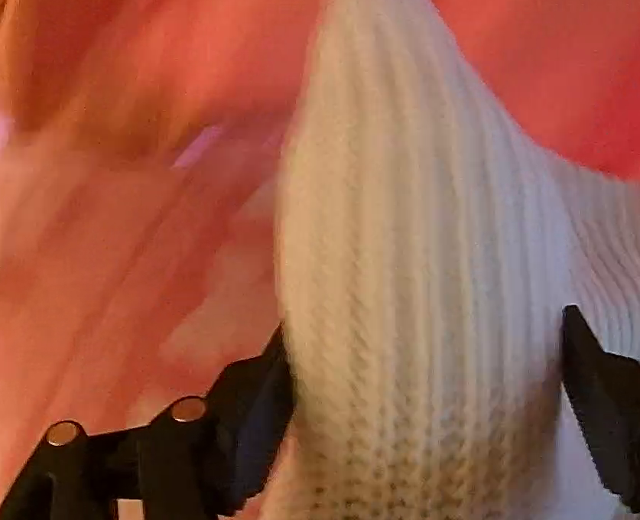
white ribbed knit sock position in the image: (425, 307)
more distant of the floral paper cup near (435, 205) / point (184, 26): Not in this picture.
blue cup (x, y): No blue cup in this image.
